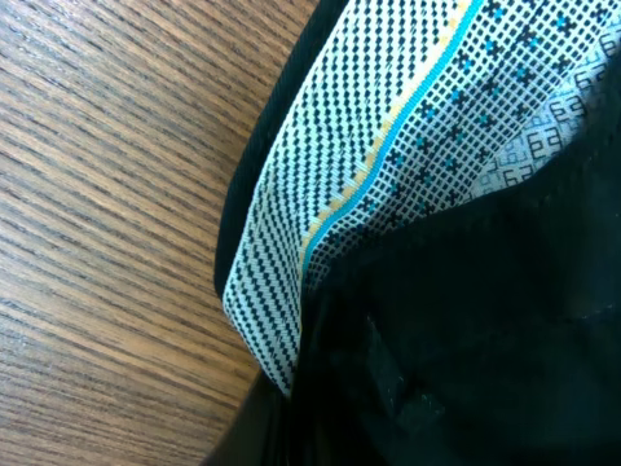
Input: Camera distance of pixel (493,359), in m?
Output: ~0.109 meters
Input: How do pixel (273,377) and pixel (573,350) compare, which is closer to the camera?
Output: pixel (273,377)
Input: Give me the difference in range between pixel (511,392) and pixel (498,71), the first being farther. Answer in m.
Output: ~0.027 meters
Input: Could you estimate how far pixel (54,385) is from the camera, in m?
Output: ~0.089 meters
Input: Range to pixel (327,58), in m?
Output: ~0.079 meters
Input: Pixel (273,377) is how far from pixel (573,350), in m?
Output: ~0.084 meters
